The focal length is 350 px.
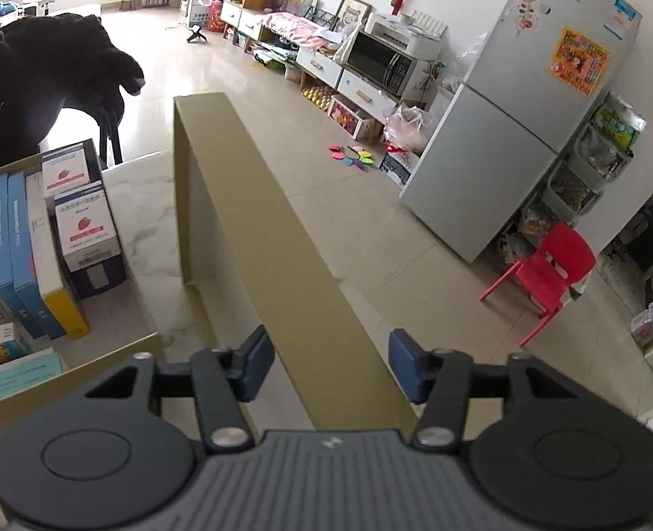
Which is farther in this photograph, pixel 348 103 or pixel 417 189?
pixel 348 103

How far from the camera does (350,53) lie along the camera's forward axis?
6.363 feet

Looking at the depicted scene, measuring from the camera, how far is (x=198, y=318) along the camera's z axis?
1.228 feet

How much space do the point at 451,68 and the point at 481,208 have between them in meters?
0.941

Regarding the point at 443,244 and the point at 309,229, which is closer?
the point at 309,229

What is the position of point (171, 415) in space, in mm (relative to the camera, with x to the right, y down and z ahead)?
(-152, 149, 301)

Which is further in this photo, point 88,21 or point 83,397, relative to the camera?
point 88,21

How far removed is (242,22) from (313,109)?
1256 millimetres

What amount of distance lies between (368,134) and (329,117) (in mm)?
346

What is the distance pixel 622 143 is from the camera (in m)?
1.086

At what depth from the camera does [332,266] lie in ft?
4.963

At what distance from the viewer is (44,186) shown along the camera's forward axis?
11.06 inches

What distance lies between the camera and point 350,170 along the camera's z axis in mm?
1997

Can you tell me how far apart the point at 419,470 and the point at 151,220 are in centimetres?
46.7

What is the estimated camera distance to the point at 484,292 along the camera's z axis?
65.61 inches

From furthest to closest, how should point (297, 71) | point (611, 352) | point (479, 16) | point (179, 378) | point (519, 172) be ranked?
point (297, 71), point (611, 352), point (479, 16), point (519, 172), point (179, 378)

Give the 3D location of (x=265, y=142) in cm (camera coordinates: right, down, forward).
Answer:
(-35.8, -71.6, 195.2)

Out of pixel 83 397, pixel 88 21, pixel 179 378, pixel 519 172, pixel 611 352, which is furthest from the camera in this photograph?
pixel 611 352

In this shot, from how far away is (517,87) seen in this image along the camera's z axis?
1143 mm

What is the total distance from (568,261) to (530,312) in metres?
0.416

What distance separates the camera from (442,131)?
150.4 centimetres

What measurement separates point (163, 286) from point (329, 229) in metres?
1.297

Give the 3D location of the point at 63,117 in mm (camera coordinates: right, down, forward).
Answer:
(-1644, -894, 1589)
